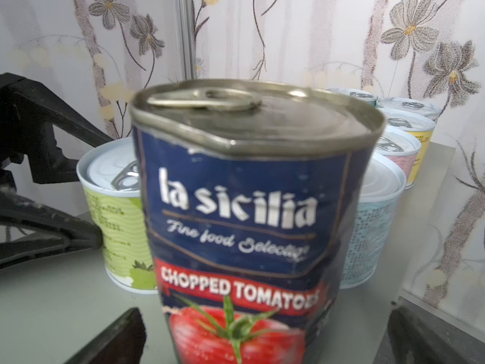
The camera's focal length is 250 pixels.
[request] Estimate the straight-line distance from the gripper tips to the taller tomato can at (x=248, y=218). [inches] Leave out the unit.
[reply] 2.2
